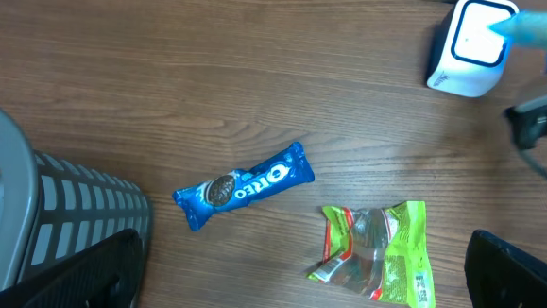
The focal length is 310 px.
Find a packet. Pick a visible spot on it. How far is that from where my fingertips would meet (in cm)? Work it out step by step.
Where the fingertips would meet: at (297, 247), depth: about 9.5 cm
Packet: at (377, 264), depth: about 38.6 cm
Forward = object depth - fingertip depth = 38.6 - 9.5 = 29.1 cm
Right of the fingertips: about 9.8 cm
Down from the fingertips: about 12.5 cm
Total distance = sqrt(forward^2 + right^2 + down^2) = sqrt(29.1^2 + 9.8^2 + 12.5^2) = 33.2 cm
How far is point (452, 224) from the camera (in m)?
0.446
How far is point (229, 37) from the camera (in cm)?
50.0
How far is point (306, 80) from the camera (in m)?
0.486
